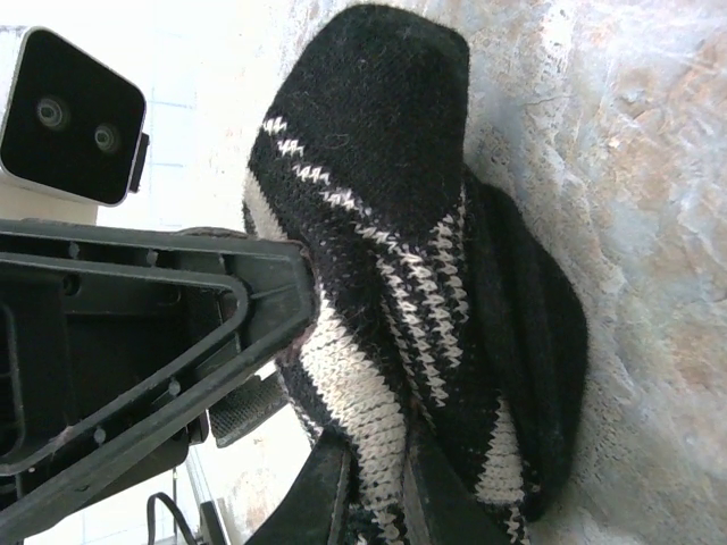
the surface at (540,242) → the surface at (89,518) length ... 0.737 m
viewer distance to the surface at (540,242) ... 0.092 m
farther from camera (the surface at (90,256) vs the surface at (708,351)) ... The surface at (90,256)
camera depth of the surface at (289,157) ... 0.086 m
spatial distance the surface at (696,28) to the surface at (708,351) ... 0.049 m
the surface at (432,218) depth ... 0.079 m
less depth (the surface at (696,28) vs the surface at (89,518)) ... The surface at (696,28)
